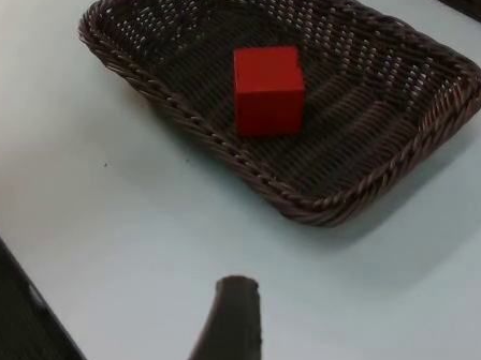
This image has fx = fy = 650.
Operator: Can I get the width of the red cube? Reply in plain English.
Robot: 2.0in
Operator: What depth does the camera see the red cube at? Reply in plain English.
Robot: It's 18.7in away.
